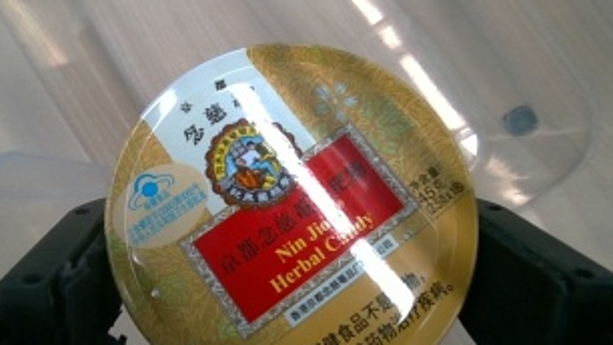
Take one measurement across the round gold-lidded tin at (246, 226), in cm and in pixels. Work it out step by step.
Physical size ≈ 6.0 cm
Opposite edges: (107, 226), (475, 226)
Size in the image = 475 - 107 = 368 px
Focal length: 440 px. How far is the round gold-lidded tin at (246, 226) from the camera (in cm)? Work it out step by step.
Depth = focal length × physical size / size in the image = 440 × 6.0 / 368 = 7.2 cm
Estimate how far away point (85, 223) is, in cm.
8.0
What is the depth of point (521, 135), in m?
0.165
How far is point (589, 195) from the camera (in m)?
0.164
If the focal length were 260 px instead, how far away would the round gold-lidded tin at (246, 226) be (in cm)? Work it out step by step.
Depth = focal length × physical size / size in the image = 260 × 6.0 / 368 = 4.2 cm
